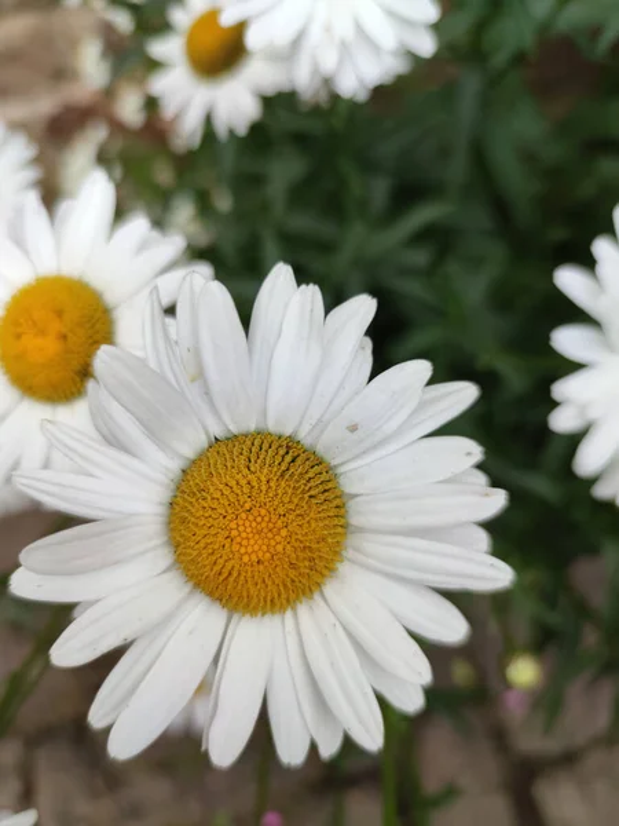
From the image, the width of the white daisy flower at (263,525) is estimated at 71 millimeters.
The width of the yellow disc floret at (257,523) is 25 millimeters.
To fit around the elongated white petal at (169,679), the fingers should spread 7 millimeters.
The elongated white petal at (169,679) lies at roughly 165 millimeters from the camera.
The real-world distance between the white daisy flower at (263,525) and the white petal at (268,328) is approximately 27 millimeters.
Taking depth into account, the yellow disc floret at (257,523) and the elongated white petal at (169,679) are 25 millimeters apart.
